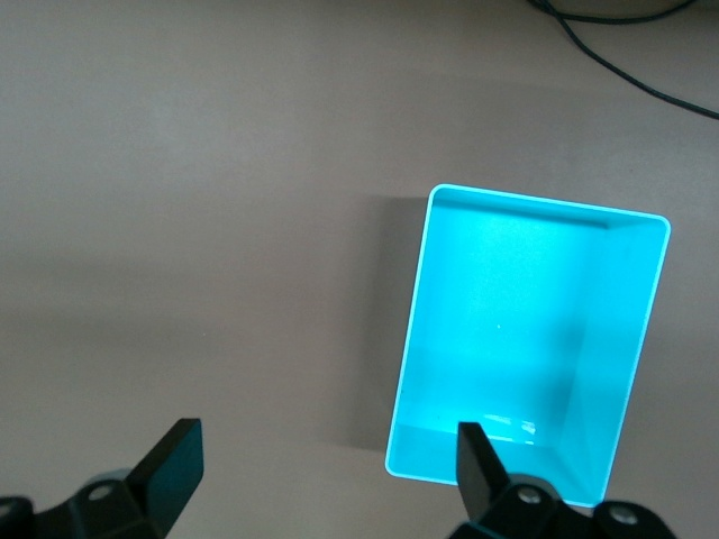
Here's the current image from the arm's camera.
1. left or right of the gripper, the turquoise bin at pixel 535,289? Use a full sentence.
Aligning the TCP with the turquoise bin at pixel 535,289 requires a shift to the right.
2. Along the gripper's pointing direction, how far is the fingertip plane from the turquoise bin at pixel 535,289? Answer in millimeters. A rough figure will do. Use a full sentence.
The along-axis distance from the fingertips to the turquoise bin at pixel 535,289 works out to 362 millimetres.
